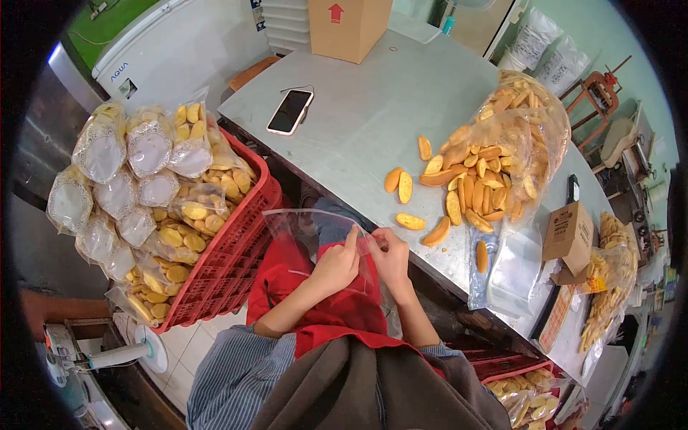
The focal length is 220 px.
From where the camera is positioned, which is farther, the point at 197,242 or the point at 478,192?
the point at 478,192

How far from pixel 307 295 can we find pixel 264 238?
1.532 feet

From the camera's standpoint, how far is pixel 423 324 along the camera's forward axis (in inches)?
14.75

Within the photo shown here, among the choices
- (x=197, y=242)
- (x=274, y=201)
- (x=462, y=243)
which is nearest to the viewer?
(x=197, y=242)

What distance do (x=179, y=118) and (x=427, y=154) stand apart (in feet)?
2.11

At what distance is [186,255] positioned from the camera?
41.2 cm

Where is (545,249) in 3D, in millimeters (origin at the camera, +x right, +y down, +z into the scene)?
(661, 106, 510)

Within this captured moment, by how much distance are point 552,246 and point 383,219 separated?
59.6 centimetres

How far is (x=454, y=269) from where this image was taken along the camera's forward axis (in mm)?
489

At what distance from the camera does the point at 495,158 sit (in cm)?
53.9

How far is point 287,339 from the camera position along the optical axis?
284 mm

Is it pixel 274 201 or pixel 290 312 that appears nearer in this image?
pixel 290 312

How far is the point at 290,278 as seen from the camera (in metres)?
0.54

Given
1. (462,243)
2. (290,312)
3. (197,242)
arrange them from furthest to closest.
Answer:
(462,243)
(197,242)
(290,312)

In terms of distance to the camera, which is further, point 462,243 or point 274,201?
point 274,201

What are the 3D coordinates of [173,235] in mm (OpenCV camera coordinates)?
(-420, 41, 406)

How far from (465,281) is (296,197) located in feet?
2.54

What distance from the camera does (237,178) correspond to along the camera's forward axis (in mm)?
458

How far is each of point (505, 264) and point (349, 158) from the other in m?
0.53

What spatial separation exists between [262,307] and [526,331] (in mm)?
779

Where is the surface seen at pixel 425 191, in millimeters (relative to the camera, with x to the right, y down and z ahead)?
(194, -68, 533)

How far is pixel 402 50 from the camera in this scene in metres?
0.69

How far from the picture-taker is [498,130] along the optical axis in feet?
1.69
